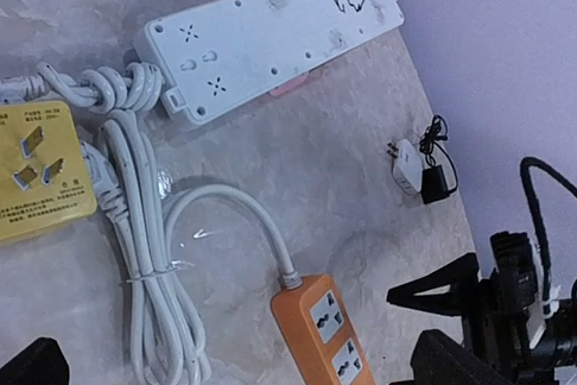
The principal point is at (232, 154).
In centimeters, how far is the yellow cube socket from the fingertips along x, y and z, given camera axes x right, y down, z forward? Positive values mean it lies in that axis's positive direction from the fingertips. (-9.6, -4.1, 7.4)
